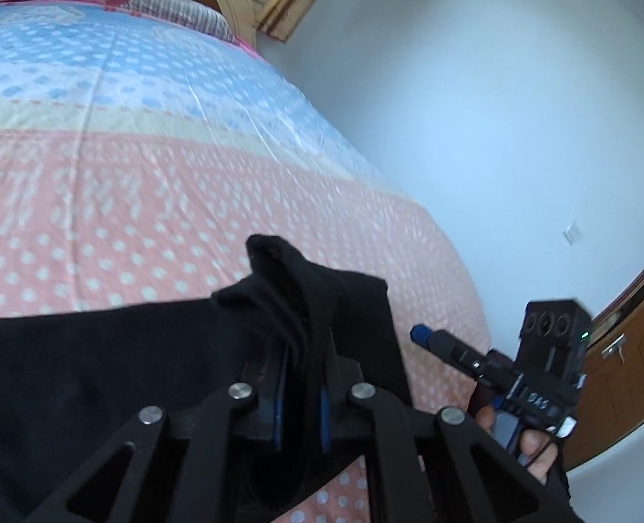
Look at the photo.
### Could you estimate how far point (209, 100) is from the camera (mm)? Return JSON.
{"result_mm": 449}

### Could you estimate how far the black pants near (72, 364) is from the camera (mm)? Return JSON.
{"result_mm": 107}

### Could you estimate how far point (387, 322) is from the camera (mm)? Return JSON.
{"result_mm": 241}

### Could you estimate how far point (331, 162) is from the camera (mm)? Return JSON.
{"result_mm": 602}

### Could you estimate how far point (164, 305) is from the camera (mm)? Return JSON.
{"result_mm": 166}

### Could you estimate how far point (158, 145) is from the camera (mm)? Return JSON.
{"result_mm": 280}

